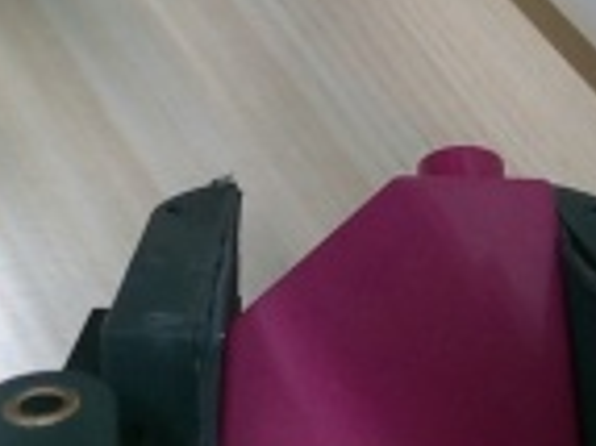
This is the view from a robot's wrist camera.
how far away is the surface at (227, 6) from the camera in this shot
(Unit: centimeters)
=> I'd estimate 15.2 centimeters.
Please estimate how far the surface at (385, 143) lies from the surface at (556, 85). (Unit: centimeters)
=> Estimated: 3.0 centimeters.
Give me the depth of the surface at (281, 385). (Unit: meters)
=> Somewhere near 0.085 meters.
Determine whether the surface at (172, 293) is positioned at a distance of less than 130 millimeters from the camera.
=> Yes
